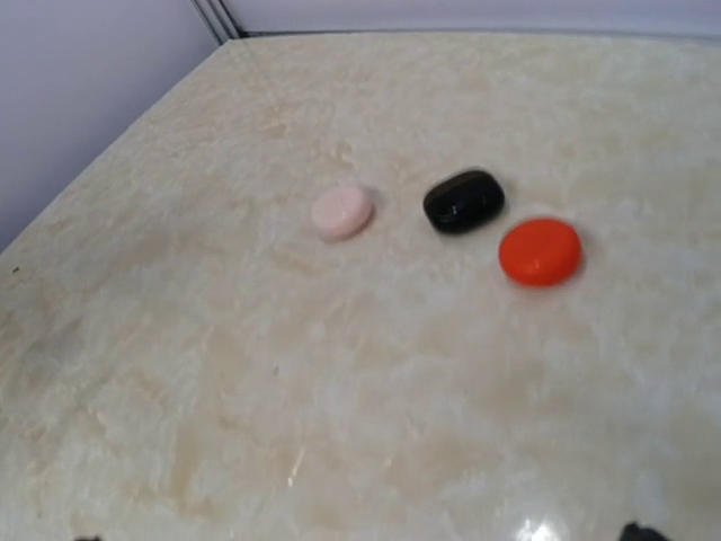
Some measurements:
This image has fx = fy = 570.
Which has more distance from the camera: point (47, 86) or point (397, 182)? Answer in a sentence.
My answer is point (47, 86).
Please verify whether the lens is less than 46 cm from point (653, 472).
Yes.
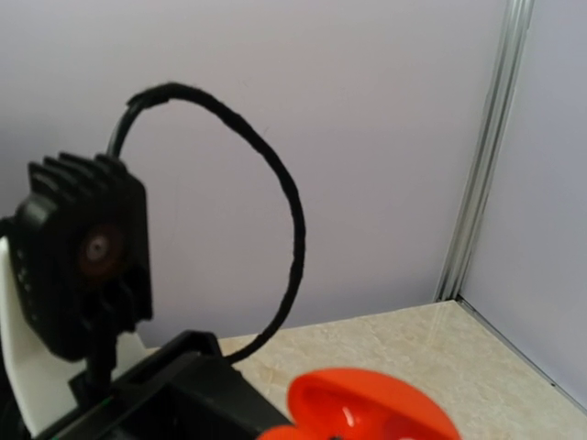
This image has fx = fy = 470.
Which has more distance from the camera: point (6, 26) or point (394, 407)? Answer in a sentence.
My answer is point (6, 26).
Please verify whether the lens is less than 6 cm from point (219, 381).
No.
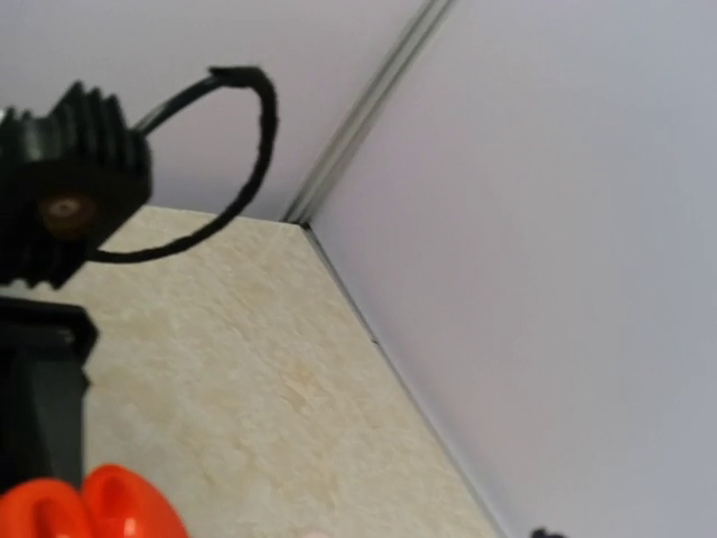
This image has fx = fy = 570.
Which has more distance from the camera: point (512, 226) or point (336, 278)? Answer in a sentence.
My answer is point (336, 278).
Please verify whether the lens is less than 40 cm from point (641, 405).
No.
